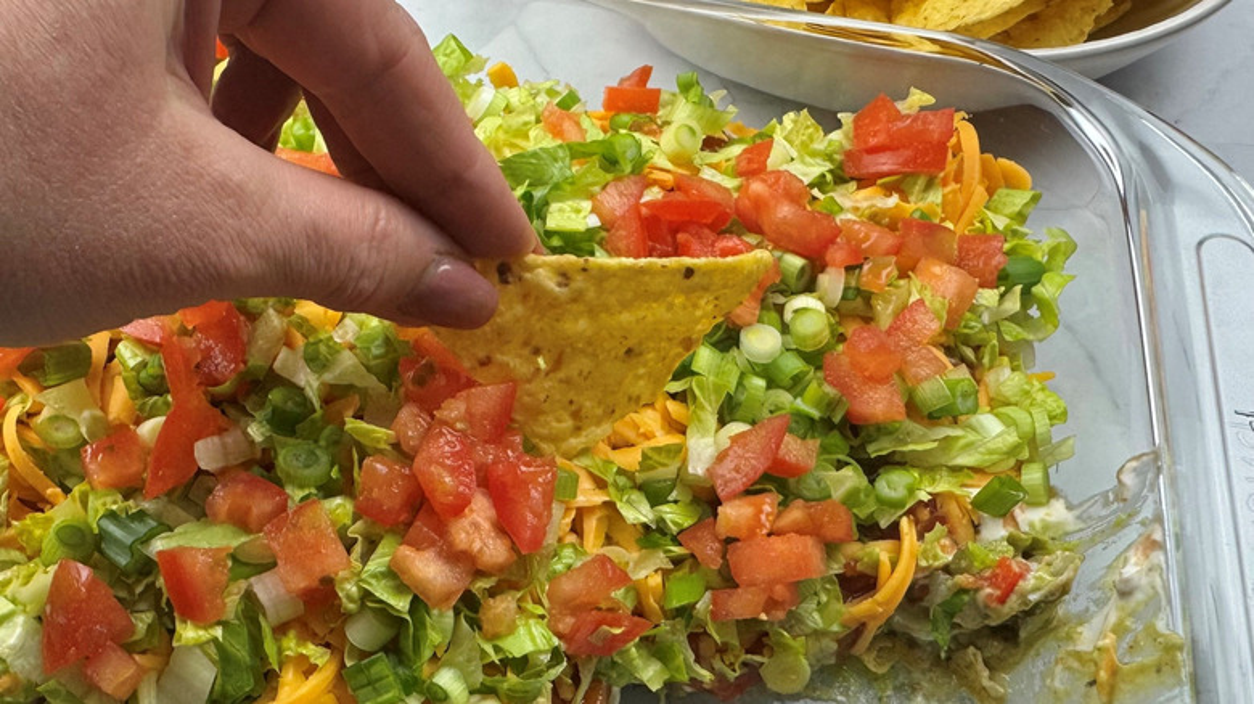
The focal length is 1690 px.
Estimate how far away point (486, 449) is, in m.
0.283
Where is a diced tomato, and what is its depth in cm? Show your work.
Location: (180, 423)
Opposite edges: (168, 491), (187, 341)
Span in pixels = √((187 - 168)² + (491 - 341)²) = 151 px
Real span ≈ 2.5 cm
Depth = focal length · real span / span in pixels = 1690 · 2.5 / 151 = 28.0 cm
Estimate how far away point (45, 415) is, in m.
0.288
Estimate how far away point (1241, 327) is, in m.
0.313
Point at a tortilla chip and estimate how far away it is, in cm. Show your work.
Location: (597, 335)
Opposite edges: (475, 376), (770, 264)
Span in pixels = √((770 - 475)² + (376 - 264)²) = 316 px
Real span ≈ 5.3 cm
Depth = focal length · real span / span in pixels = 1690 · 5.3 / 316 = 28.3 cm
